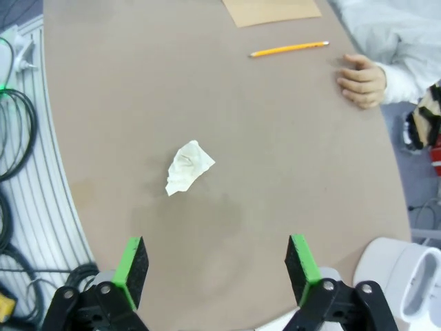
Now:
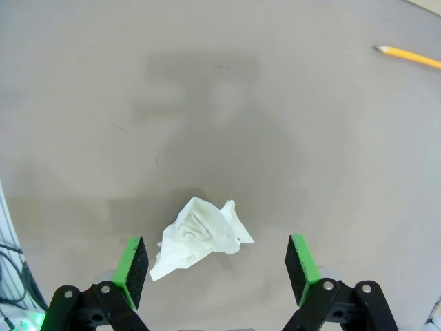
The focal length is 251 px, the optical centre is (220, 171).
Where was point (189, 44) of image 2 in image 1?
[159, 84]
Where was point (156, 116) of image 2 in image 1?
[153, 118]
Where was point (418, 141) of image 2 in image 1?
[299, 92]
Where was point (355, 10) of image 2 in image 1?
[233, 43]
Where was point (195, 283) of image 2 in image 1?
[194, 206]
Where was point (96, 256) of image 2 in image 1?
[133, 204]
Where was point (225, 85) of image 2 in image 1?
[180, 96]
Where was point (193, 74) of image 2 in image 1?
[165, 96]
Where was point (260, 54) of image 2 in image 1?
[192, 79]
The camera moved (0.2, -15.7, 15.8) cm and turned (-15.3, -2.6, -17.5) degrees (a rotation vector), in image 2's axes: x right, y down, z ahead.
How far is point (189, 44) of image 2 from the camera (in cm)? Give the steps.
Match in image 1: (159, 84)
Lens distortion: too large to triangulate
Estimated depth ≈ 15.9 cm
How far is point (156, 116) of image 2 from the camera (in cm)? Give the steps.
Match in image 1: (153, 118)
Lens distortion: small
Corrected for the turn = (153, 118) rotated by (15.3, 2.6, 17.5) degrees = (190, 25)
Shift in y = 25 − 116 = -91 px
Pixels from centre = 25 − 171 = -146 px
Depth = (focal length × move down − pixels from centre × move ahead) ÷ shift = (251 × (-15.7) − (-146) × 15.8) ÷ (-91) = (-3940.7 − (-2306.8)) ÷ (-91) = -1633.9 ÷ (-91) = 18.0 cm
